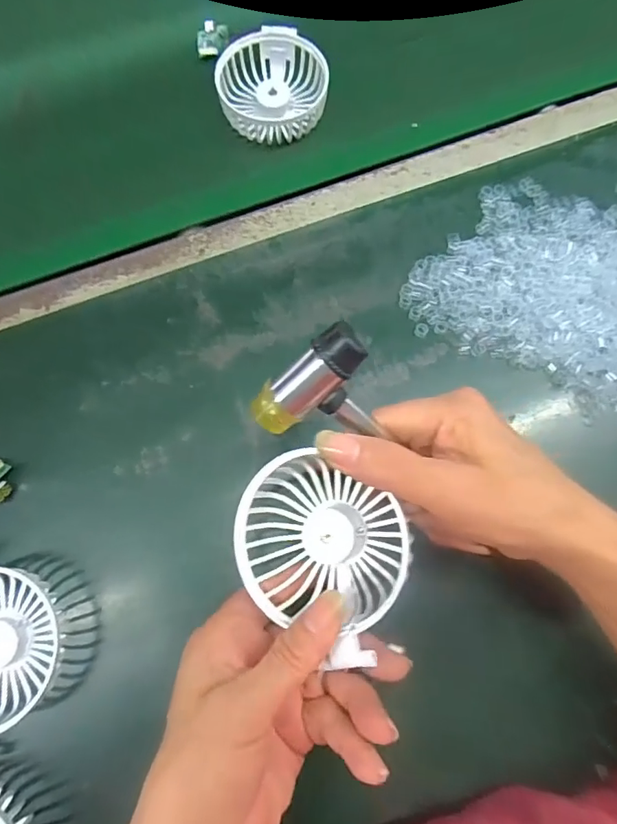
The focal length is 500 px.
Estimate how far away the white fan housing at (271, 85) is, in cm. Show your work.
Opposite edges: (271, 25), (271, 145)
Physical size ≈ 9.8 cm
Size in the image = 145 − 25 = 120 px
Distance = focal length × physical size ÷ size in the image = 500 × 9.8 ÷ 120 = 40.8 cm
